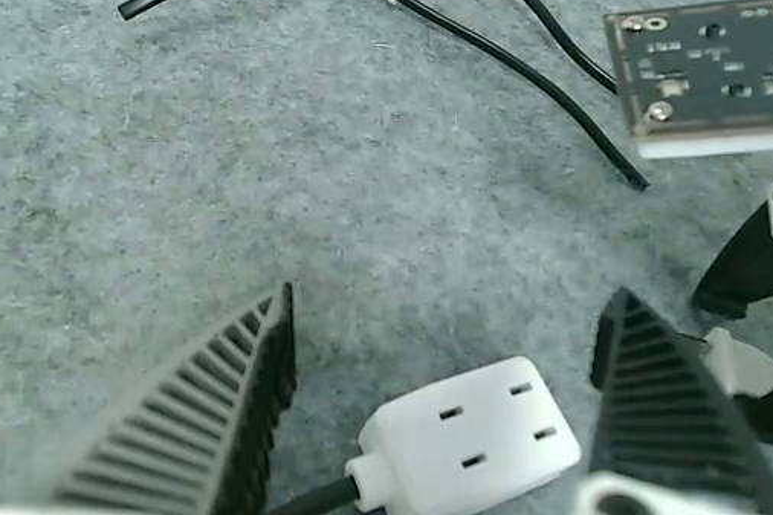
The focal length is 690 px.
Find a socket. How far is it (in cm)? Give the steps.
Pixel: (466, 442)
Edge pixels: (358, 488), (556, 406)
Size in pixels = √((556 − 358)² + (488 − 406)²) = 214 px
Physical size ≈ 5.6 cm
Depth = focal length × physical size / size in pixels = 690 × 5.6 / 214 = 18.1 cm
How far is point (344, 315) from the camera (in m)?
0.20
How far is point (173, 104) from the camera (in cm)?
23.6
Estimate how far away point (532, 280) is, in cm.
22.7
